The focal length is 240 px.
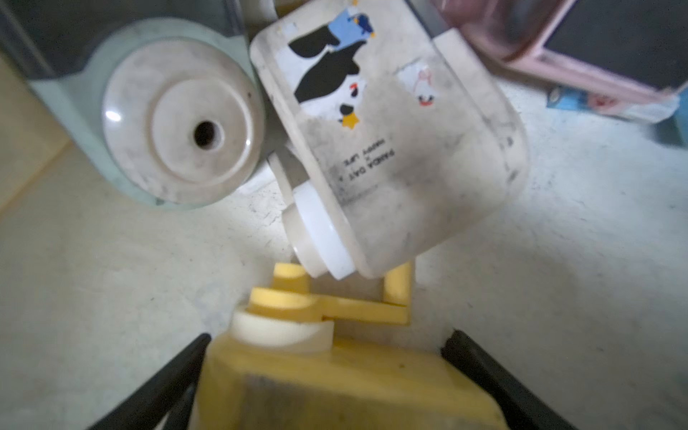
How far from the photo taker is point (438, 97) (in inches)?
2.84

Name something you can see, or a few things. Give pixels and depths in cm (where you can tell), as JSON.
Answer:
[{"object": "yellow sharpener", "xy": [334, 376]}, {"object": "cream panda-printed sharpener", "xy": [391, 149], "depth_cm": 7.1}]

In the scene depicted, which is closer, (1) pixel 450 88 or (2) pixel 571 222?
(1) pixel 450 88

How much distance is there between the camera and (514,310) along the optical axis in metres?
0.093

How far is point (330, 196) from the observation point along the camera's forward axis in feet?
0.229

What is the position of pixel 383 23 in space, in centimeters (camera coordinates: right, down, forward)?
(1.5, -5.7, 7.8)

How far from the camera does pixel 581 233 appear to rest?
9.7 cm

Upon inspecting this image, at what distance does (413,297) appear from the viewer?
0.097 m

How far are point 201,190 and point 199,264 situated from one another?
1.70 inches

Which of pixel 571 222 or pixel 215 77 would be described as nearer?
pixel 215 77

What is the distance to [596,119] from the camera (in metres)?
0.104

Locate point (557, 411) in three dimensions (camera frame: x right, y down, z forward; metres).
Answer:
(0.080, 0.068, 0.087)

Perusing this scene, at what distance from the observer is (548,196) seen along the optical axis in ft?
0.330

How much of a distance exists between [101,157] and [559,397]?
0.165 metres

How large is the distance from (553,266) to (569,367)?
0.035 metres

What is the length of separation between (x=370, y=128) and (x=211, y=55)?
0.050m

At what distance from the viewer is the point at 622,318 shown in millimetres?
91
